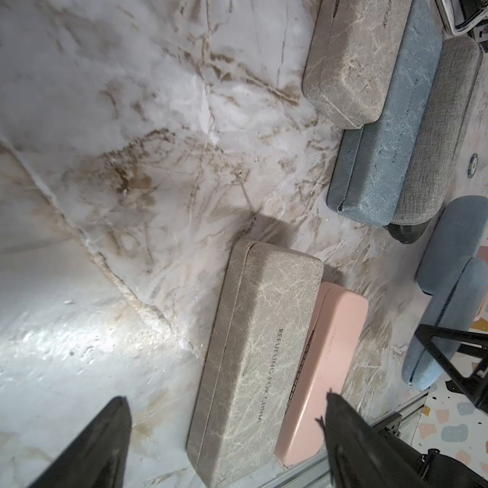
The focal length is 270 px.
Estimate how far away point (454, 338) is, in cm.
29.5
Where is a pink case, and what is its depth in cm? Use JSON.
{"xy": [342, 307], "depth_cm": 24.2}
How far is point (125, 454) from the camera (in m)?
0.091
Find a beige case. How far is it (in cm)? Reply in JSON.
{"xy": [274, 277], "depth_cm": 17.1}
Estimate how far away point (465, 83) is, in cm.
23.6
